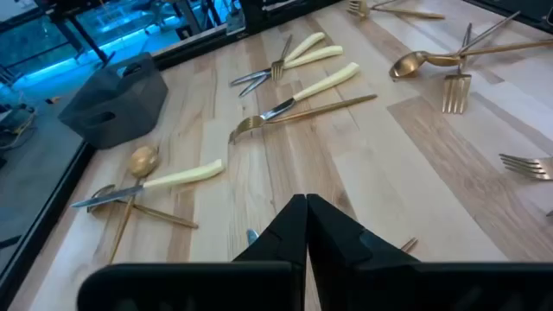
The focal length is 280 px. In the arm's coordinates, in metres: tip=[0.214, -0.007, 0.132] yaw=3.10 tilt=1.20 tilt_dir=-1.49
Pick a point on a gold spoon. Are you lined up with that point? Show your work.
Gold spoon: pixel (409, 63)
Where the gripper would land if it went straight down: below the picture
Offset right in the picture ≈ 0.139 m
Offset up in the picture ≈ 0.299 m
Picture right, in the arm's axes = (cos(yaw), sin(yaw)) = (cos(3.10), sin(3.10)) = (-0.999, 0.042)
Picture up, in the arm's axes = (-sin(yaw), cos(yaw)) = (-0.042, -0.999)
Move = offset right × picture right + offset up × picture up = 0.139 × (-0.999, 0.042) + 0.299 × (-0.042, -0.999) = (-0.151, -0.293) m
New position = tip + move = (0.214, -0.007) + (-0.151, -0.293) = (0.063, -0.300) m
Distance to move = √((-0.151)² + (-0.293)²) = 0.330 m
Lined up (within 0.02 m)? 0.330 ≥ 0.02, so no
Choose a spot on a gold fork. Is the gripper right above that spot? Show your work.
Gold fork: pixel (277, 66)
Where the gripper would land if it went straight down: below the picture
Offset right in the picture ≈ -0.053 m
Offset up in the picture ≈ 0.427 m
Picture right, in the arm's axes = (cos(yaw), sin(yaw)) = (cos(3.10), sin(3.10)) = (-0.999, 0.042)
Picture up, in the arm's axes = (-sin(yaw), cos(yaw)) = (-0.042, -0.999)
Move = offset right × picture right + offset up × picture up = -0.053 × (-0.999, 0.042) + 0.427 × (-0.042, -0.999) = (0.035, -0.429) m
New position = tip + move = (0.214, -0.007) + (0.035, -0.429) = (0.249, -0.436) m
Distance to move = √(0.035² + (-0.429)²) = 0.430 m
Lined up (within 0.02 m)? 0.430 ≥ 0.02, so no
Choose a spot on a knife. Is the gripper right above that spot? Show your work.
Knife: pixel (204, 172)
Where the gripper would land if it went straight down: below the picture
Offset right in the picture ≈ -0.153 m
Offset up in the picture ≈ 0.188 m
Picture right, in the arm's axes = (cos(yaw), sin(yaw)) = (cos(3.10), sin(3.10)) = (-0.999, 0.042)
Picture up, in the arm's axes = (-sin(yaw), cos(yaw)) = (-0.042, -0.999)
Move = offset right × picture right + offset up × picture up = -0.153 × (-0.999, 0.042) + 0.188 × (-0.042, -0.999) = (0.145, -0.194) m
New position = tip + move = (0.214, -0.007) + (0.145, -0.194) = (0.359, -0.201) m
Distance to move = √(0.145² + (-0.194)²) = 0.242 m
Lined up (within 0.02 m)? 0.242 ≥ 0.02, so no
